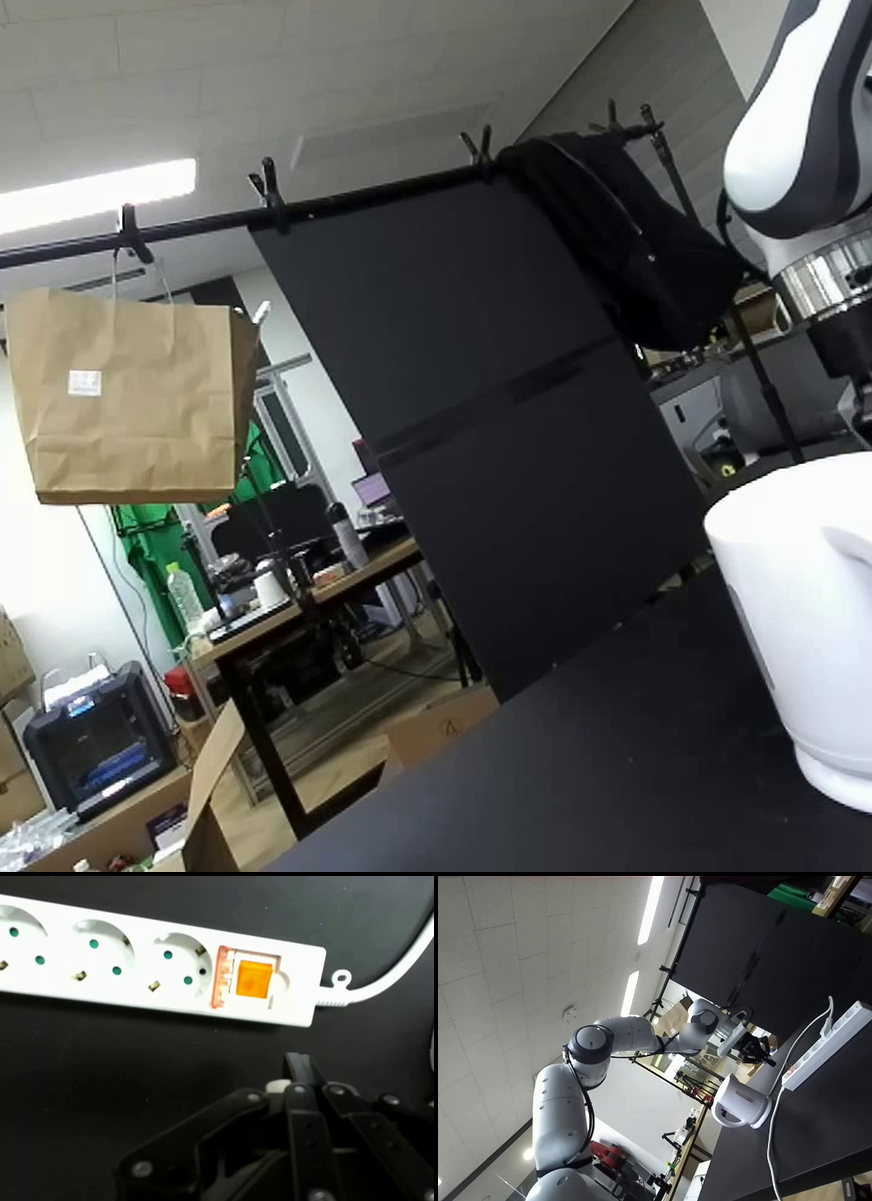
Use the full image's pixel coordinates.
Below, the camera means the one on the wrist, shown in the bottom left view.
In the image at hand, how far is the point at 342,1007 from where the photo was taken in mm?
241

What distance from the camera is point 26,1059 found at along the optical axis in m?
0.235

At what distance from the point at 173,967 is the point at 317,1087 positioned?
11.5 cm

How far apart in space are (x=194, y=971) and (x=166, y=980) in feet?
0.059

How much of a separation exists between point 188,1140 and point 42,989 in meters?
0.147

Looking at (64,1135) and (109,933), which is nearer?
(109,933)

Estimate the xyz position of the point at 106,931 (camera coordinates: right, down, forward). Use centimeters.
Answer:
(-6.3, -6.1, 19.4)

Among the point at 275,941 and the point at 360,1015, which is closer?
the point at 275,941

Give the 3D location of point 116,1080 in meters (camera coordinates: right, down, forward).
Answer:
(-0.071, 0.030, 0.243)

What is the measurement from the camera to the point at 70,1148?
254 mm

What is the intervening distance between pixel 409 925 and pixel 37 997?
259 mm

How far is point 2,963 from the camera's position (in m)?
0.192

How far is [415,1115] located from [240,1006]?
0.114 meters

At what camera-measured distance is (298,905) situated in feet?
0.723

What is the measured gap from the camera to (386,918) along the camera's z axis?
0.742ft

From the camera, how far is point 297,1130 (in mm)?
94

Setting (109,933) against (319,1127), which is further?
(109,933)

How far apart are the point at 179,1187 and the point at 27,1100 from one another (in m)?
0.195

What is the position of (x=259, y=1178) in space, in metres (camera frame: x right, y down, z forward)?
(0.011, 0.037, 0.086)

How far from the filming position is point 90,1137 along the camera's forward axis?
0.829 ft

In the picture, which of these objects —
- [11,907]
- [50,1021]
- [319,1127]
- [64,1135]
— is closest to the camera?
[319,1127]

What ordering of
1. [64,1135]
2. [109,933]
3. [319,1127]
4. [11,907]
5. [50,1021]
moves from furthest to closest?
[64,1135] → [50,1021] → [109,933] → [11,907] → [319,1127]

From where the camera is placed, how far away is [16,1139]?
0.817 ft
